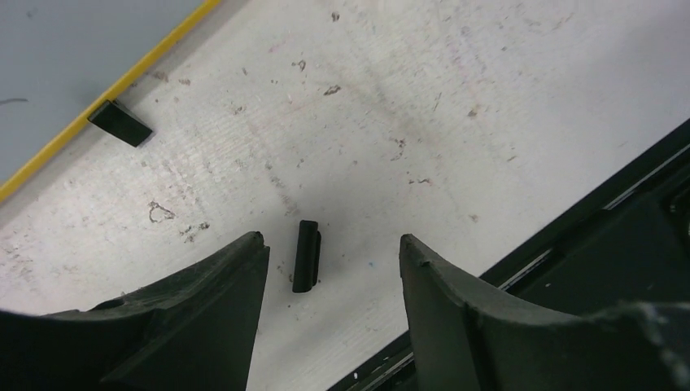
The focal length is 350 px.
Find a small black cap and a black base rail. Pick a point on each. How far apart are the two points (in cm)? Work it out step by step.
Small black cap: pixel (307, 256), depth ≈ 21.0 cm
Black base rail: pixel (586, 236), depth ≈ 26.2 cm
Offset across the image ≈ 20.4 cm
Depth offset = 26.2 - 21.0 = 5.2 cm
Straight-line distance = √(offset across the image² + depth offset²) = √(20.4² + 5.2²) = 21.1 cm
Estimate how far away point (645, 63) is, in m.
0.27
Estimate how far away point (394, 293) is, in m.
0.23
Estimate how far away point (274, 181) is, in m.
0.21
